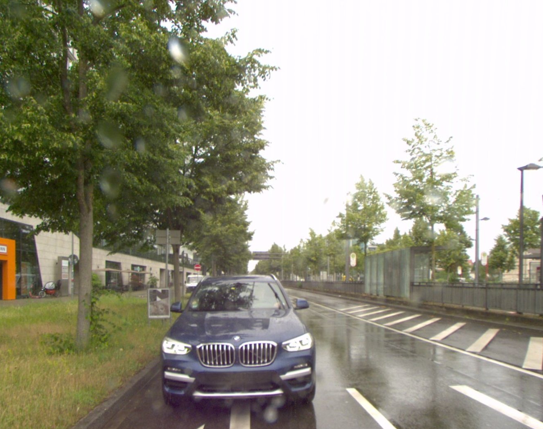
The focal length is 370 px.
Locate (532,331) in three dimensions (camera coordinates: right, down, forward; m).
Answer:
(6.96, 3.16, 10.03)

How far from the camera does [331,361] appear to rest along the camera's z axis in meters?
7.36

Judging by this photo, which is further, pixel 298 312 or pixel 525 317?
pixel 525 317

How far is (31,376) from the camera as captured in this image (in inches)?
188

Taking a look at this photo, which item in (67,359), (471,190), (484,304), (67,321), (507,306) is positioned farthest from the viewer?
(471,190)

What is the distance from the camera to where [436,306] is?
52.4ft

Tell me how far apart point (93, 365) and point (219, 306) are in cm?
236

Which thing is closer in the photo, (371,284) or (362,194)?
(371,284)

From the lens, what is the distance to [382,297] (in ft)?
72.8

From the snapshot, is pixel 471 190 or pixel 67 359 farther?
pixel 471 190

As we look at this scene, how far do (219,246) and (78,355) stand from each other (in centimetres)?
2812

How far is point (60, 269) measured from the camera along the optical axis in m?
29.8

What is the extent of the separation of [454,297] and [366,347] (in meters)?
7.62

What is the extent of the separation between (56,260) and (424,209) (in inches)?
1122

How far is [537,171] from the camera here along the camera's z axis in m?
12.0

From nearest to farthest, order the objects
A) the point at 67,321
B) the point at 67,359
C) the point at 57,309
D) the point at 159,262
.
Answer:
the point at 67,359 < the point at 67,321 < the point at 57,309 < the point at 159,262

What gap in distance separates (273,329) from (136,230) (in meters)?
13.2

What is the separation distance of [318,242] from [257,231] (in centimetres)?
1252

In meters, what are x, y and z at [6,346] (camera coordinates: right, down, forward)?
(-5.72, 2.79, 7.33)

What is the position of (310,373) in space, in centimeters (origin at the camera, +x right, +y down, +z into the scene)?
(42, 172, 385)

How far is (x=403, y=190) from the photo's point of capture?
672 inches

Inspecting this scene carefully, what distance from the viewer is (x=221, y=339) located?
4041mm

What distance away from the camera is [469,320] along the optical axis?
12.7 meters
